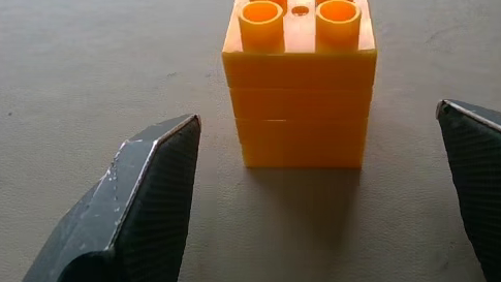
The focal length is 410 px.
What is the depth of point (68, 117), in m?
0.135
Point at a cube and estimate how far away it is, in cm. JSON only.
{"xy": [300, 76], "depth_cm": 9.5}
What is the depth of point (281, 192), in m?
0.111
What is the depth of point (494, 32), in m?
0.161
